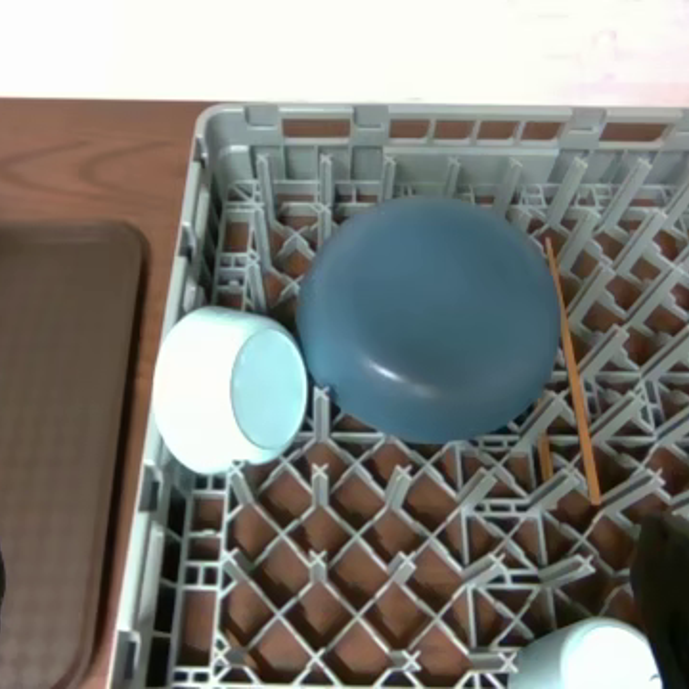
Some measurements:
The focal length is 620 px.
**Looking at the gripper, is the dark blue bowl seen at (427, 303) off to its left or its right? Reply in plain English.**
I'd say right.

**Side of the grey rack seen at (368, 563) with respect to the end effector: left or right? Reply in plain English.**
It's right for the grey rack seen at (368, 563).

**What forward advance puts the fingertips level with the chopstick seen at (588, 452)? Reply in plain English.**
0.317 meters or so.

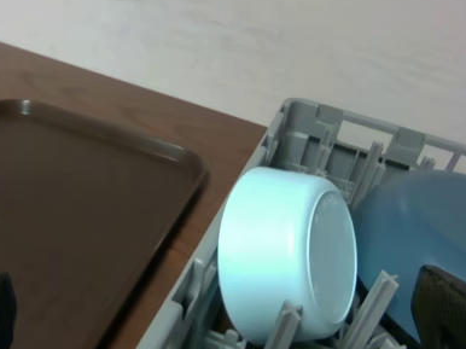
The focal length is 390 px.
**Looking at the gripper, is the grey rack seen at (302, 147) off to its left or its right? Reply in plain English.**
I'd say right.

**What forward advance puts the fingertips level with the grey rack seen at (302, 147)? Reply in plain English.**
0.384 meters or so.

